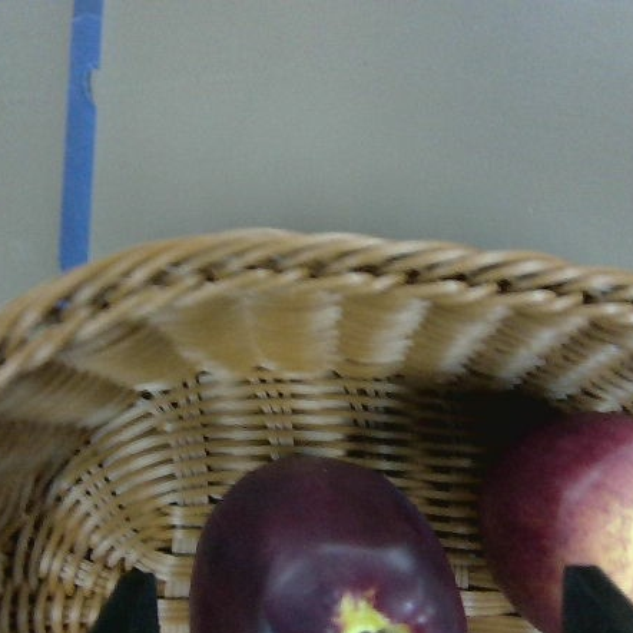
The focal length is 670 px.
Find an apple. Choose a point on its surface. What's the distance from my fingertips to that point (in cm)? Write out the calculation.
Where the fingertips would meet: pixel (355, 583), depth: about 16.0 cm
Apple: pixel (324, 583), depth: about 16.6 cm
Forward = object depth - fingertip depth = 16.6 - 16.0 = 0.6 cm
Right of the fingertips: about -0.7 cm
Down from the fingertips: about 0.2 cm
Total distance = sqrt(forward^2 + right^2 + down^2) = sqrt(0.6^2 + (-0.7)^2 + 0.2^2) = 0.9 cm
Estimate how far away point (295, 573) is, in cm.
16.7
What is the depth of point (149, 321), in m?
0.18
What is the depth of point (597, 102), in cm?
26.8
